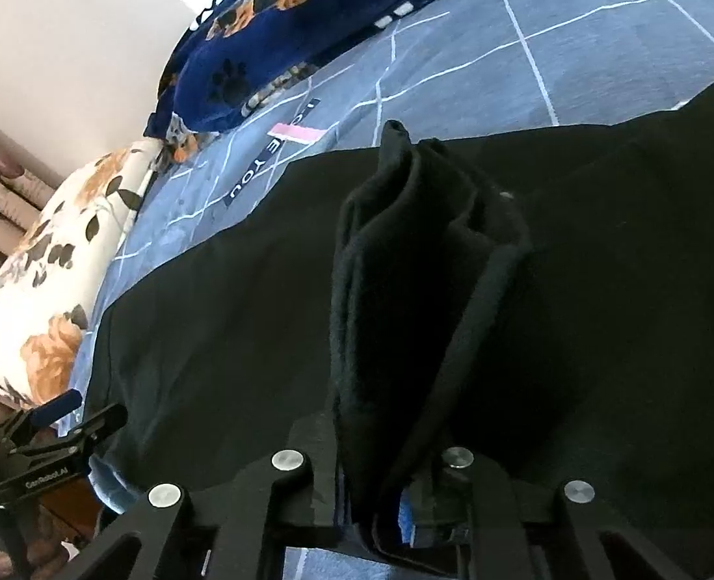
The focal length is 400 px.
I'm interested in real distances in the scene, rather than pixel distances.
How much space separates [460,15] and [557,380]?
33.2 centimetres

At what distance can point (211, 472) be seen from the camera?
0.663 ft

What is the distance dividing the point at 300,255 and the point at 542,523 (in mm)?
192

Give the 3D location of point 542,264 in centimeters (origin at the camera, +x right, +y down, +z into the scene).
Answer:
(7.0, -0.9, 13.9)

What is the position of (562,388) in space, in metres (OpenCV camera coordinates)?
(0.069, 0.033, 0.119)

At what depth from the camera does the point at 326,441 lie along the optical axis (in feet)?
0.293

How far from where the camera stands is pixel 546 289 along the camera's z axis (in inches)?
5.33

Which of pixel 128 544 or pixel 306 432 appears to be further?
pixel 306 432

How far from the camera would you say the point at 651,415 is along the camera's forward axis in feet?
0.314

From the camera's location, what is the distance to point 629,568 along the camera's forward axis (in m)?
0.047

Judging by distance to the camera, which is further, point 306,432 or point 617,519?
point 306,432

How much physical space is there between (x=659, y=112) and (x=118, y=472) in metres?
0.432

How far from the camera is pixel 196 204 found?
1.494ft

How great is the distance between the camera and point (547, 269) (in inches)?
5.41

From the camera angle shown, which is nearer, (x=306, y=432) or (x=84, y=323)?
(x=306, y=432)

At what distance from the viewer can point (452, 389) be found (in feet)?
0.272

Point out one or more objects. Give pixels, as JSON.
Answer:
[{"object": "pants", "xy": [419, 260]}]

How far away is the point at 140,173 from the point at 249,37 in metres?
0.404
